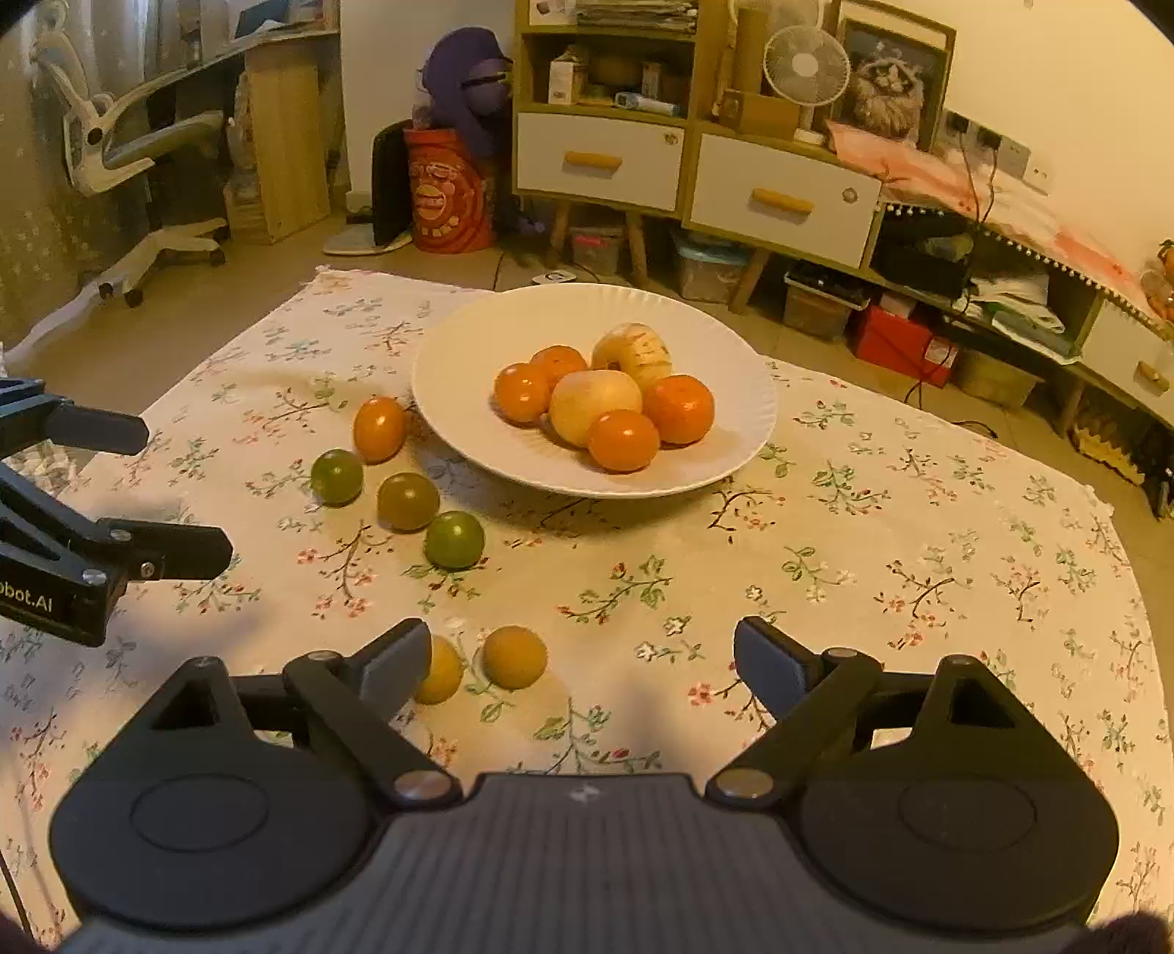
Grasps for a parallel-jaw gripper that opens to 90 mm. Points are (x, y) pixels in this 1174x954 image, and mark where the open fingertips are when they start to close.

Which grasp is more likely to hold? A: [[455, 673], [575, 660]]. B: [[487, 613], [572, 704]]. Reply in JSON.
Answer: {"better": "B", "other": "blocked"}

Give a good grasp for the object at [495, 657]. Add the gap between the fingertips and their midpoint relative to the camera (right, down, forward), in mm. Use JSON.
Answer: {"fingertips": [[510, 723], [520, 616]], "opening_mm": 50, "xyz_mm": [-27, 69, 216]}

